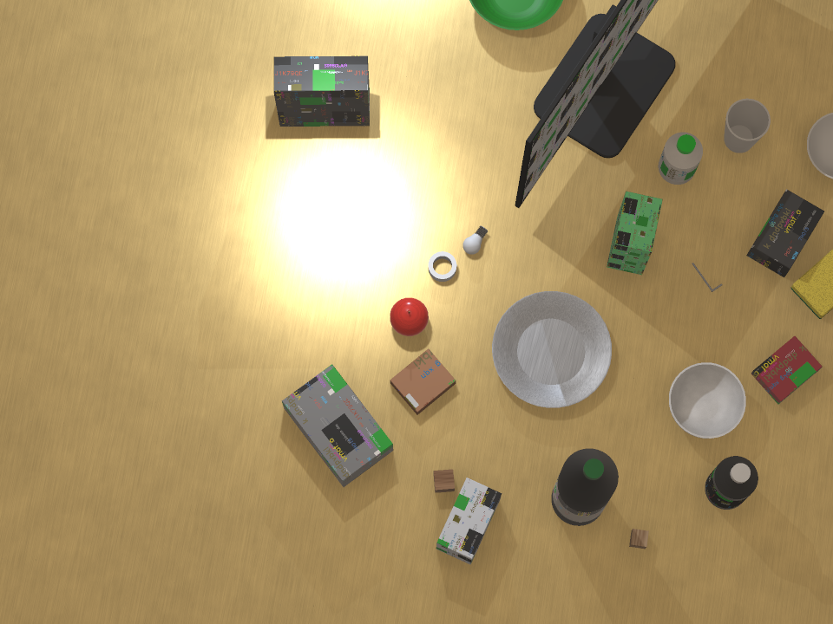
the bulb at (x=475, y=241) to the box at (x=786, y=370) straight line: 2 ft
